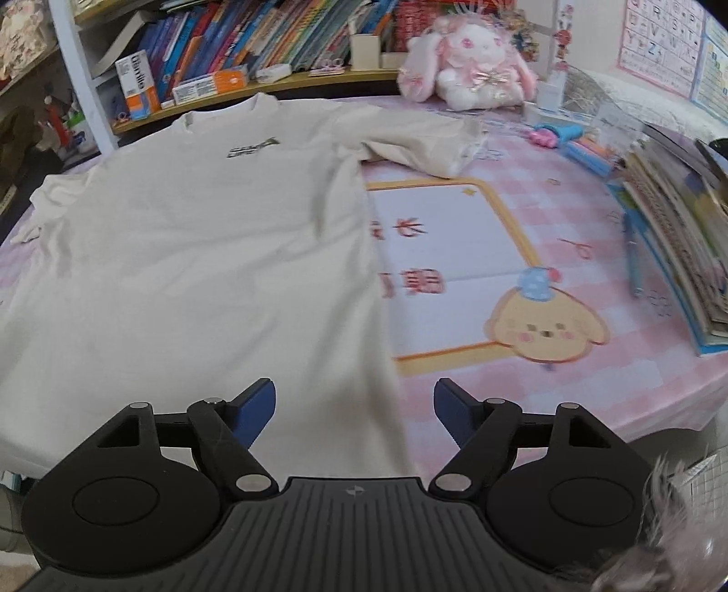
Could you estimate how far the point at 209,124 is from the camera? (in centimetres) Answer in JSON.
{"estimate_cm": 50.2}

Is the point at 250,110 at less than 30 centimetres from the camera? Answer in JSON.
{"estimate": false}

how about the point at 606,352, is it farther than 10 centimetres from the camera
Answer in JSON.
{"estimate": true}

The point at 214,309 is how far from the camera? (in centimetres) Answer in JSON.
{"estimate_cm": 25.1}

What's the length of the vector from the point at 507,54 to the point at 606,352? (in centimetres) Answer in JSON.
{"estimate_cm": 50.3}

